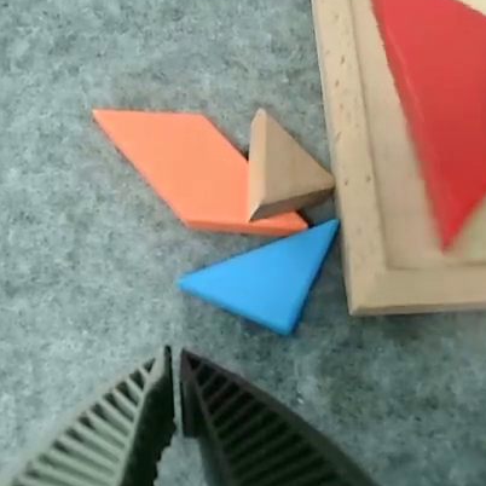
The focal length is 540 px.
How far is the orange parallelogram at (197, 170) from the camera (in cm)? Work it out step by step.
Physical size ≈ 2.6 cm
Edges: (165, 202), (228, 141)
Apparent size = √((228 − 165)² + (202 − 141)²) = 88 px
Distance from the camera = focal length × physical size ÷ apparent size = 540 × 2.6 ÷ 88 = 16.0 cm
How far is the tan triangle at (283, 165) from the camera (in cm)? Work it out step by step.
Physical size ≈ 2.0 cm
Edges: (248, 165), (320, 165)
Apparent size = 320 − 248 = 72 px
Distance from the camera = focal length × physical size ÷ apparent size = 540 × 2.0 ÷ 72 = 15.0 cm
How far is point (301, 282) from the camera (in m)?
0.147
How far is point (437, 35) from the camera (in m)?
0.155
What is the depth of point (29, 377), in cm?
15.6
